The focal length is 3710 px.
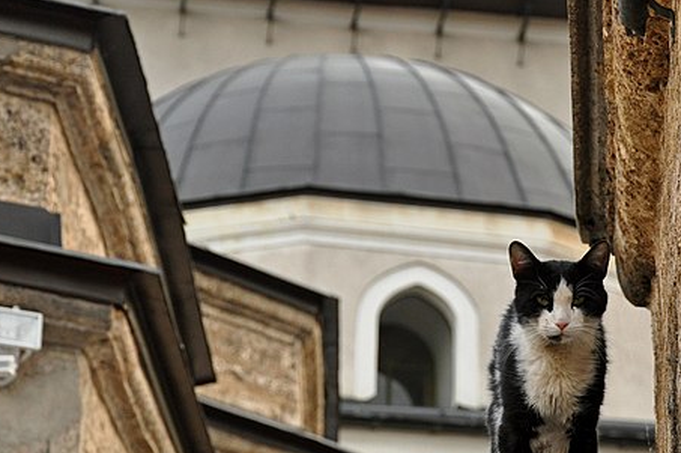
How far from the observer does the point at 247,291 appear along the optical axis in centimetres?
2810

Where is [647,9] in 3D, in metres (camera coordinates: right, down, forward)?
(0.59, -0.41, 7.10)

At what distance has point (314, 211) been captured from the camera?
127 feet

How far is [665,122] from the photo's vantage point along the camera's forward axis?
7292mm

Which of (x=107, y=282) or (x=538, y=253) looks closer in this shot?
(x=107, y=282)

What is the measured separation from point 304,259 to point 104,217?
19887 mm

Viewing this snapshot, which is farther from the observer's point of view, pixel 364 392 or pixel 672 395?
pixel 364 392

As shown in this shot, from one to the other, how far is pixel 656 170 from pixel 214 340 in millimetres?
20226

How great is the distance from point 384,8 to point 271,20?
5.56 ft

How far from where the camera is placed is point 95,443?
1583 centimetres

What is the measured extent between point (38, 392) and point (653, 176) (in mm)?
7771

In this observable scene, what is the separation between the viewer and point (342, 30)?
180 ft

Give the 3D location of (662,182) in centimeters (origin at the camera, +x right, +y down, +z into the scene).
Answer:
(65, -9, 746)

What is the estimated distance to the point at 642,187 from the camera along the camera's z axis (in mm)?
7680

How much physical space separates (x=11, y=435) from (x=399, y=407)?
2350cm

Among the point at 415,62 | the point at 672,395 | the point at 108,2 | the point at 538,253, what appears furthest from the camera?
the point at 108,2

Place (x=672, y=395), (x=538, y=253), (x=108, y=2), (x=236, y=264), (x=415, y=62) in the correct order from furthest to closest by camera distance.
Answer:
(x=108, y=2) > (x=415, y=62) > (x=538, y=253) > (x=236, y=264) > (x=672, y=395)

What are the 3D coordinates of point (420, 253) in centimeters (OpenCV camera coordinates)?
(84, 29, 3916)

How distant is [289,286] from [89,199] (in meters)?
10.1

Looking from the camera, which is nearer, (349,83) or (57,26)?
(57,26)

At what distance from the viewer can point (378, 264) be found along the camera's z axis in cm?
3898

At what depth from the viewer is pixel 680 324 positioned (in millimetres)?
6555

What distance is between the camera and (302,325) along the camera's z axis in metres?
28.5
